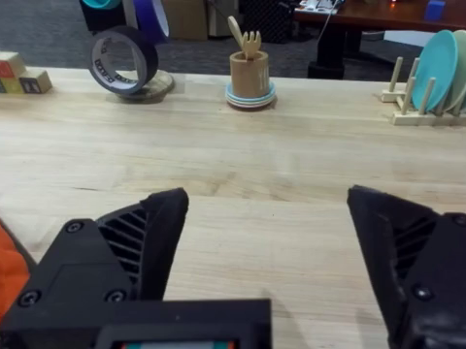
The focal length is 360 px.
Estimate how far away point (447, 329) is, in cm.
9.7
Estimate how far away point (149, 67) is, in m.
0.53
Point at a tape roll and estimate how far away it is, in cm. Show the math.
Location: (123, 34)
Edges: (98, 82), (144, 36)
Span in pixels = √((144 − 98)² + (82 − 36)²) = 65 px
Real span ≈ 10.1 cm
Depth = focal length × real span ÷ span in pixels = 360 × 10.1 ÷ 65 = 55.9 cm
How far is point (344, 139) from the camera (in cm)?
49.6
